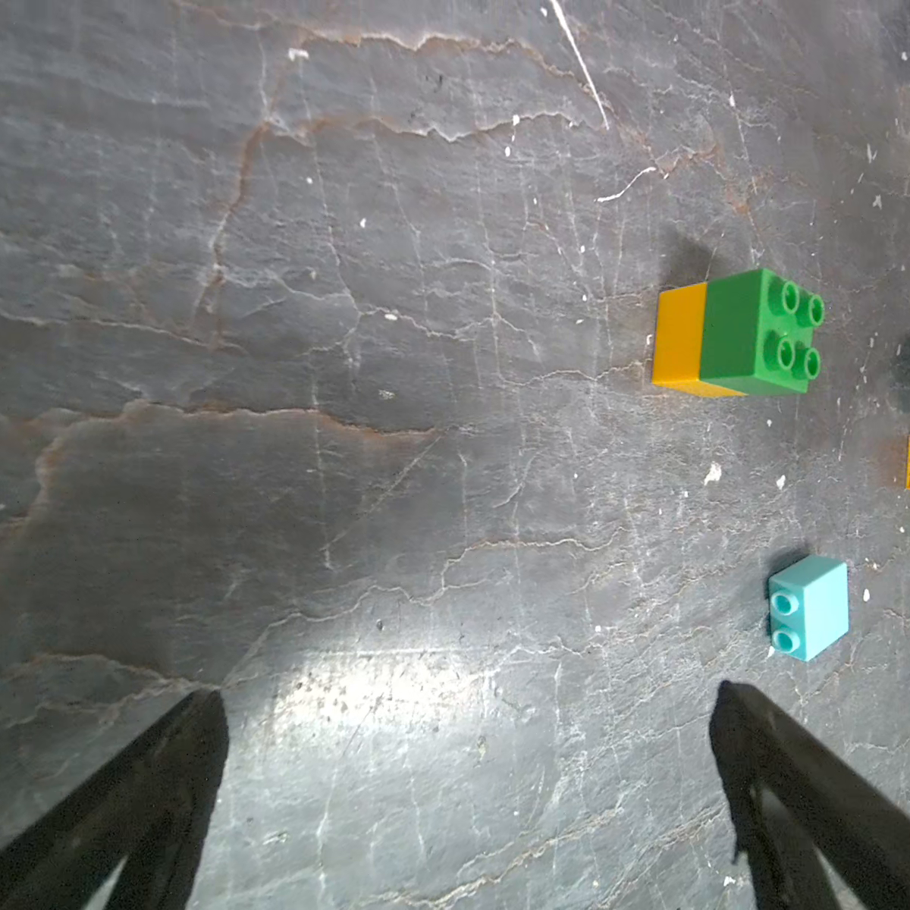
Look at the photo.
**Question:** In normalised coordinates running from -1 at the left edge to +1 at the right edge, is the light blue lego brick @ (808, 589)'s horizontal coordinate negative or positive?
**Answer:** positive

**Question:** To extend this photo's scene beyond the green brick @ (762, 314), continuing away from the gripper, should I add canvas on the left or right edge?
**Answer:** right

